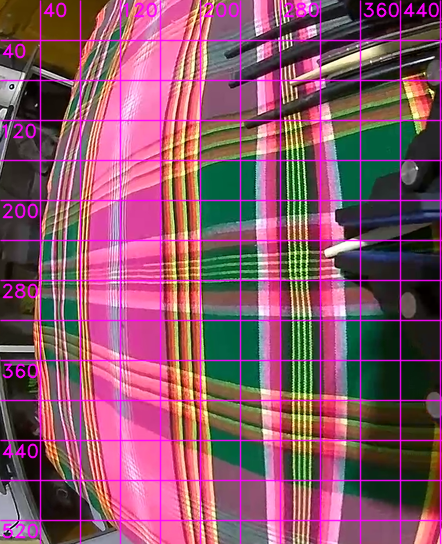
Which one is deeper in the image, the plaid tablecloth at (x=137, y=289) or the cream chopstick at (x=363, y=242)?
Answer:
The plaid tablecloth
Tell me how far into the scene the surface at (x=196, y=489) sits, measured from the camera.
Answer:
Approx. 16.7 cm
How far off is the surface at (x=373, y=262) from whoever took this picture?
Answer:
Approx. 9.1 cm
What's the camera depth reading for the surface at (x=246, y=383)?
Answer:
Approx. 14.8 cm
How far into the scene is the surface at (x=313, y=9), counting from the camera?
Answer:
Approx. 13.3 cm
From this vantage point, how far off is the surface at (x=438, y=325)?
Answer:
Approx. 6.3 cm
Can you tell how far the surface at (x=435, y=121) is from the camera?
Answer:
Approx. 5.9 cm
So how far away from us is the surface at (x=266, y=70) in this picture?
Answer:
Approx. 15.1 cm
